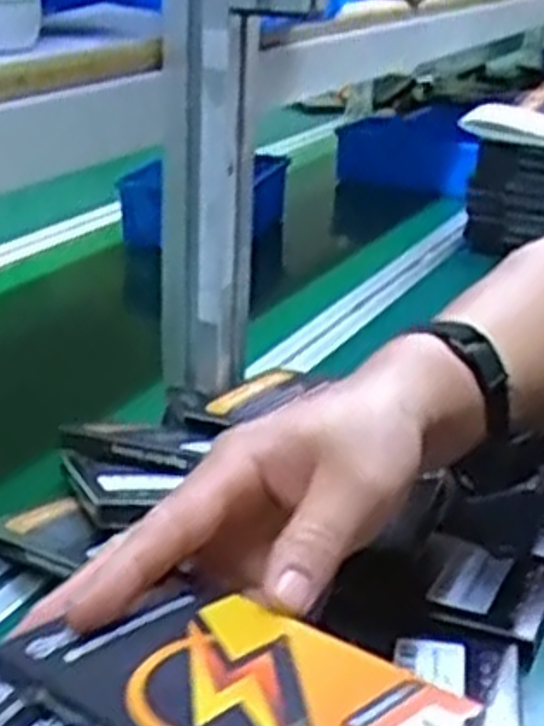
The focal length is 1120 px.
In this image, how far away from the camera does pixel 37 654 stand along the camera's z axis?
0.344 metres

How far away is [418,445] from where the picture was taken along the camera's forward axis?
424mm

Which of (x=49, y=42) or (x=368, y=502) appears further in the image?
(x=49, y=42)

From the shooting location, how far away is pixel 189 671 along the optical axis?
1.078 feet

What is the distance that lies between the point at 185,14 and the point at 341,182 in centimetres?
84.4

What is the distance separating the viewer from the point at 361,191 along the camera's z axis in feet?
4.751

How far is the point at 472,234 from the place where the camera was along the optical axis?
116.5cm

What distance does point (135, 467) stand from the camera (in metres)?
0.599

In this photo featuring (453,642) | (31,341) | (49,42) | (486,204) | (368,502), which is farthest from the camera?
(486,204)

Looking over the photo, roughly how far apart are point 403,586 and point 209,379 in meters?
0.223

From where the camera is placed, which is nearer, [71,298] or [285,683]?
[285,683]

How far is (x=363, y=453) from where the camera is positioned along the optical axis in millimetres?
398

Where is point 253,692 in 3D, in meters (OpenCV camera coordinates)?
(-0.006, 0.095, 0.316)

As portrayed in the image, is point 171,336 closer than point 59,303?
Yes

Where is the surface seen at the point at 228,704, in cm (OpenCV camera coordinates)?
(-1.2, 9.8, 31.1)

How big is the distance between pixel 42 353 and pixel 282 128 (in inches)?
43.59

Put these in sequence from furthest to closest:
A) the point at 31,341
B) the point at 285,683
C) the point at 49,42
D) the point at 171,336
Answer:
the point at 31,341, the point at 171,336, the point at 49,42, the point at 285,683

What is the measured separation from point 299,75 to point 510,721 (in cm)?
169.3

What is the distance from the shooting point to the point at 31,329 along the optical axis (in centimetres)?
98.9

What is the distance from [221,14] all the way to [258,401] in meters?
0.216

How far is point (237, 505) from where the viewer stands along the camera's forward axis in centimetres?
38.5

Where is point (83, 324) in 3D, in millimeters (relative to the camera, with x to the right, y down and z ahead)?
(-169, -32, 1025)

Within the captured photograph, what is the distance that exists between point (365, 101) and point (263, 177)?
69.6cm
